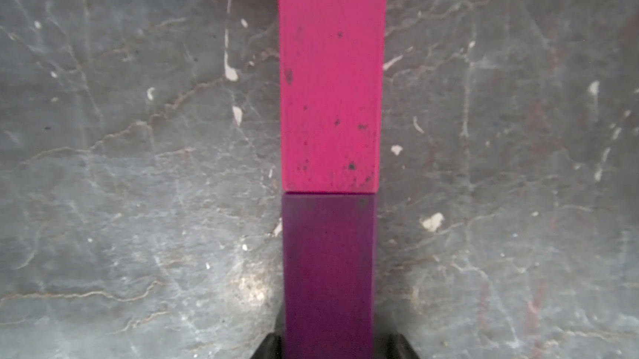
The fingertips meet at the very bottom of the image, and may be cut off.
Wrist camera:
In the tool frame, what is the left/right and up/down move toward the magenta-pink rectangular block located at column 329, row 87 in inches? Left by 0.1 inches and up by 3.3 inches
Next target the purple rectangular block located at column 328, row 287: what gripper-frame move gets the fingertips there in inches? Left by 0.1 inches, up by 1.2 inches and back by 0.2 inches
how far in front of the tool tip is the magenta-pink rectangular block located at column 329, row 87, along the approach
Measure in inches. Approx. 0.5 inches
